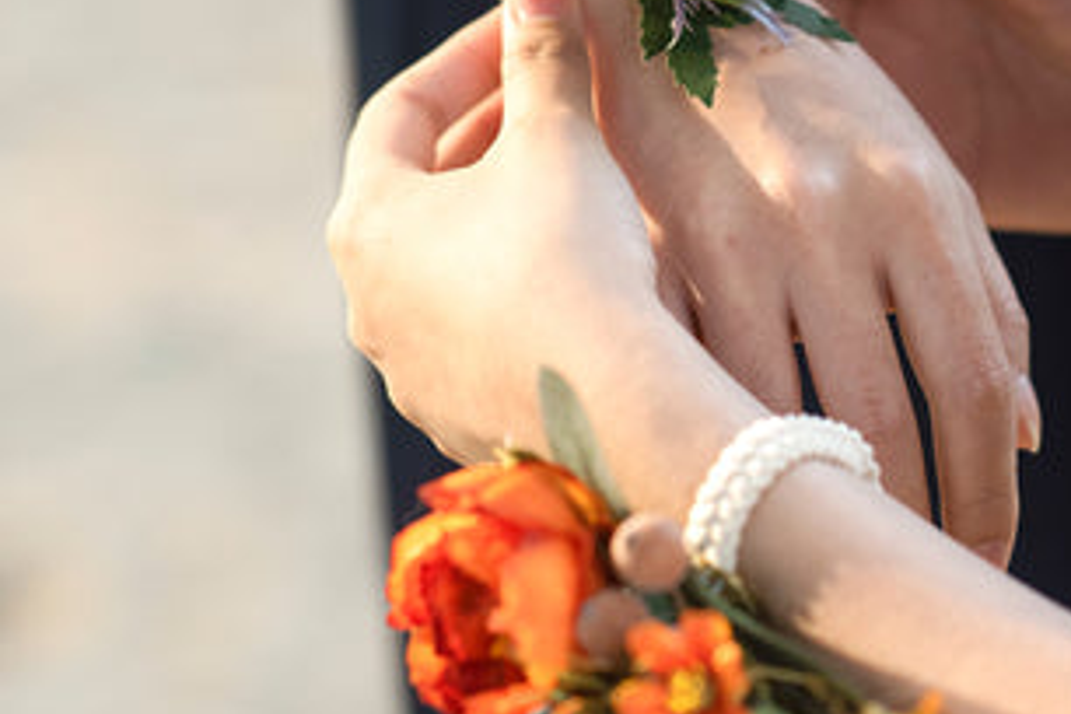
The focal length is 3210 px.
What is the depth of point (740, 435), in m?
0.75
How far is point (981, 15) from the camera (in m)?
1.04
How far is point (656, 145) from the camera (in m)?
0.89
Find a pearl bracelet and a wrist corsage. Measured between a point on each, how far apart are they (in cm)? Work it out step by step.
Pearl bracelet: at (761, 474), depth ≈ 74.2 cm
Wrist corsage: at (677, 708), depth ≈ 69.8 cm
Gap in the image plane ≈ 4.9 cm
Depth gap = 74.2 − 69.8 = 4.4 cm
Total distance = √(gap in the image plane² + depth gap²) = √(4.9² + 4.4²) = 6.6 cm
